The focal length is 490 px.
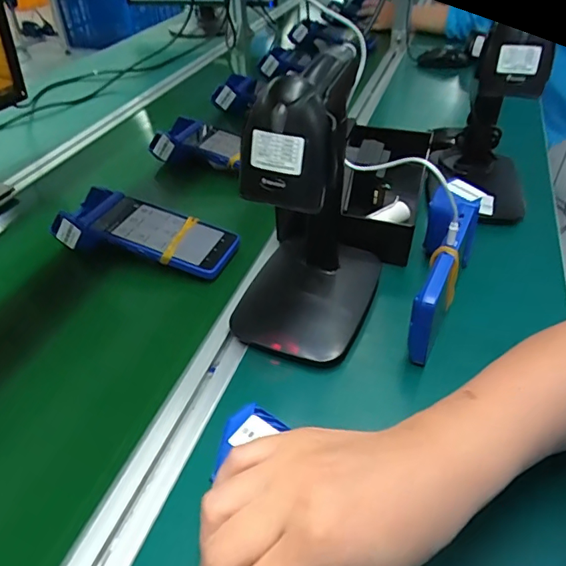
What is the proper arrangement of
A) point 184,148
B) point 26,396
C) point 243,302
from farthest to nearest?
point 26,396, point 184,148, point 243,302

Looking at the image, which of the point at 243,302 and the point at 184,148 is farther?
the point at 184,148

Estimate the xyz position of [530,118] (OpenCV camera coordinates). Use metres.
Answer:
(0.377, -0.250, 0.743)

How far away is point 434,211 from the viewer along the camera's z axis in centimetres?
54.2

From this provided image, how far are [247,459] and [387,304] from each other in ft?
1.01

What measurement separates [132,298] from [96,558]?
50.0 centimetres

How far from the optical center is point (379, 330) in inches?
19.15

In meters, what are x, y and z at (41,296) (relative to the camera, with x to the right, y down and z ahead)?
(-0.387, 0.021, 0.784)

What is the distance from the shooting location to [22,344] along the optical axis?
79.5 centimetres

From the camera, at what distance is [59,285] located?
78.1 centimetres

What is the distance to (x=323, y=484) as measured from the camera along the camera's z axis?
0.22 m

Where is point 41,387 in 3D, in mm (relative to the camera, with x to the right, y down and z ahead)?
(-406, 175, 822)

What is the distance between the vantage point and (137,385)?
873 millimetres

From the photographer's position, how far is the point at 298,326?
1.567ft

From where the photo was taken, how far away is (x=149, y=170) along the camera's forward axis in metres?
0.80

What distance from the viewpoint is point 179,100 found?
1.11 metres

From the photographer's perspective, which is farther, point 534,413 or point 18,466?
point 18,466

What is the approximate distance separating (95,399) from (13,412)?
4.96 inches

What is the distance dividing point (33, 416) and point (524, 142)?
93.0cm

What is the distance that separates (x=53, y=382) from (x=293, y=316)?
546 millimetres

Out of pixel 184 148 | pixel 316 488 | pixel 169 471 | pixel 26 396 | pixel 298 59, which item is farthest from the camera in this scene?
pixel 298 59

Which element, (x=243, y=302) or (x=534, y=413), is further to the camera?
(x=243, y=302)

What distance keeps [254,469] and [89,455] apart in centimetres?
73.6
